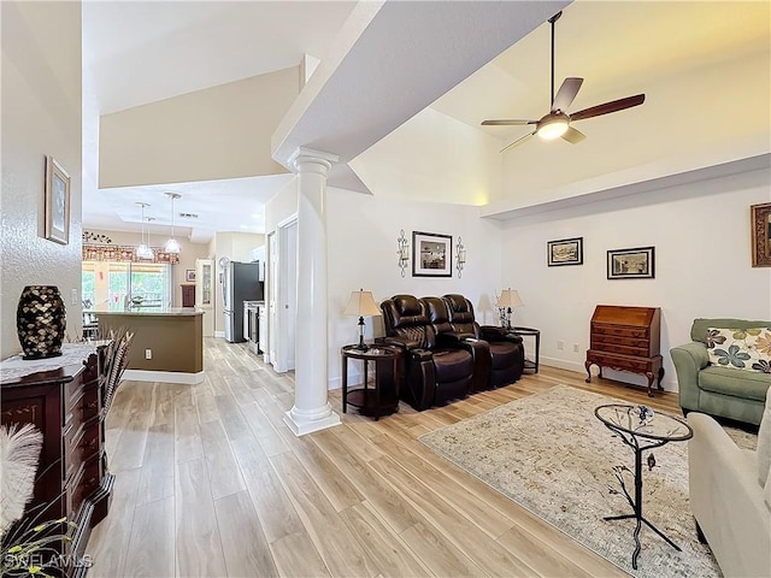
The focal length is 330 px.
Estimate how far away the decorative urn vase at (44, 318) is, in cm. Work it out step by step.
Endpoints: (40, 285), (40, 359)
True size ≈ 34.7 cm
Size in the image = 359 - 285 = 74 px
Depth = focal length × true size / size in the image = 330 × 34.7 / 74 = 154.7 cm
